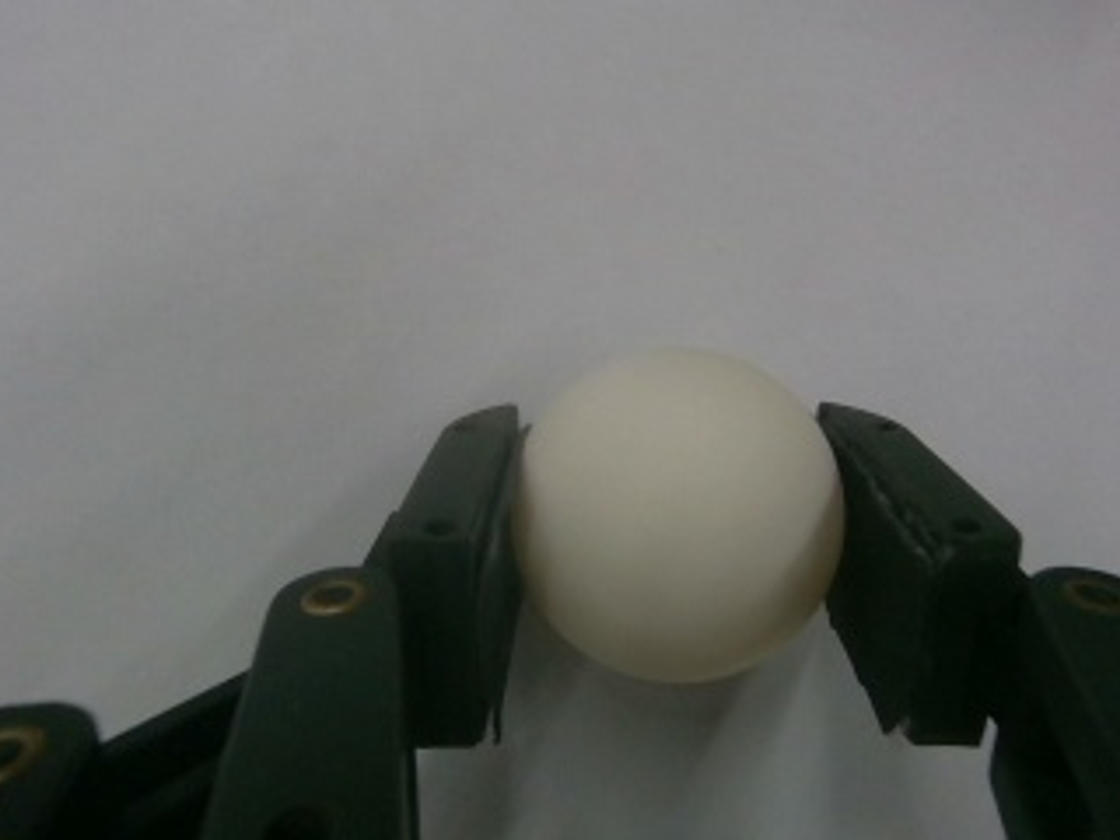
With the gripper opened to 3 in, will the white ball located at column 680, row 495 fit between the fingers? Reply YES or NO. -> YES
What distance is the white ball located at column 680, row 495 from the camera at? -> 0.075 m
